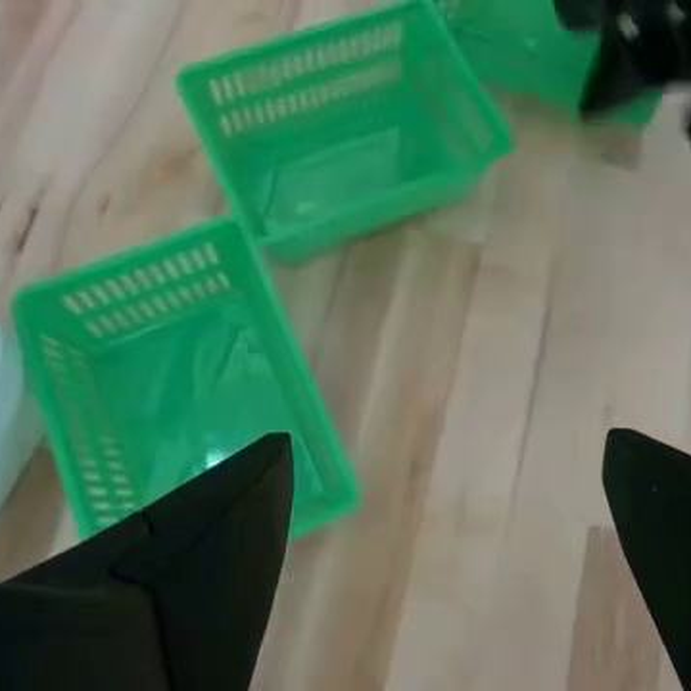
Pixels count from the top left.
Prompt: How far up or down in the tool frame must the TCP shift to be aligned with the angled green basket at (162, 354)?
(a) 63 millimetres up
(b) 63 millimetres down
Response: (b)

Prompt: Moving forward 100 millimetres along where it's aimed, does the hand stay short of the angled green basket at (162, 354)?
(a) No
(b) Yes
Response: (b)

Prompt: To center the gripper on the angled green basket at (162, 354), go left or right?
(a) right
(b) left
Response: (b)

